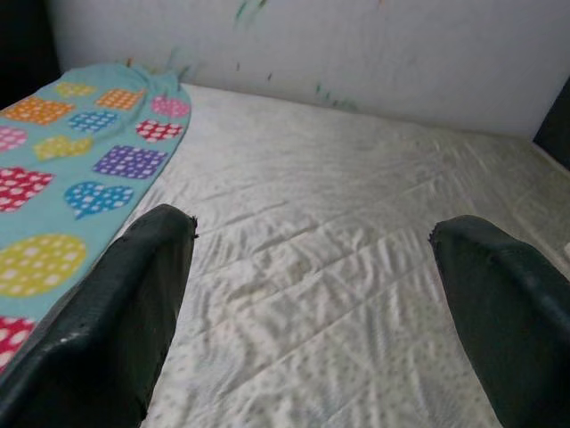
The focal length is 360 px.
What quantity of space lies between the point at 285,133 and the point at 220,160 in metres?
0.263

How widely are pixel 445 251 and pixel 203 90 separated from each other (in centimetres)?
126.6

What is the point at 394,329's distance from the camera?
55.2 centimetres

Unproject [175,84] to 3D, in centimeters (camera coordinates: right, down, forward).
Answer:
(-36.6, -42.9, 120.9)

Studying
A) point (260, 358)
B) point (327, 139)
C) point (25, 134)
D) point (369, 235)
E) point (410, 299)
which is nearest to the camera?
point (260, 358)

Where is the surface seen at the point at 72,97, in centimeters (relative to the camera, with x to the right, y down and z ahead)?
(-60.5, -32.7, 102.8)

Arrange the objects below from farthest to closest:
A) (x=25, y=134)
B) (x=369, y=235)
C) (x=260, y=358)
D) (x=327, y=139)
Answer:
(x=327, y=139), (x=25, y=134), (x=369, y=235), (x=260, y=358)

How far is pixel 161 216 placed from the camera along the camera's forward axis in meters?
0.087

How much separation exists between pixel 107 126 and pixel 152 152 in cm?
17.1

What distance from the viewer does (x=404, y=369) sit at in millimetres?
499

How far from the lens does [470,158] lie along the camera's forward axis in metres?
1.127

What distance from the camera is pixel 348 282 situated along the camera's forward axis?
61.9 centimetres

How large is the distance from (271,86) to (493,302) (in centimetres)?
132.0

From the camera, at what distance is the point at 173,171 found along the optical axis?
2.679ft

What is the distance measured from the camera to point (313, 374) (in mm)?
472

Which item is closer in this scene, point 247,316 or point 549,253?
point 247,316

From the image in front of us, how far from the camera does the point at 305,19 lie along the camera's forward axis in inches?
46.47

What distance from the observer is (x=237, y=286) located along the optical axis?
575 mm

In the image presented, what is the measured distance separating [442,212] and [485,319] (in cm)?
83.7

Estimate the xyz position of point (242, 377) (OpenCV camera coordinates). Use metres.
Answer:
(-0.054, 0.207, 0.456)

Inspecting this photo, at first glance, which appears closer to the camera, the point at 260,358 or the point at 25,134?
the point at 260,358

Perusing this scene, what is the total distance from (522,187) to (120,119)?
1.123m

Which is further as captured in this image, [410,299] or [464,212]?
[464,212]
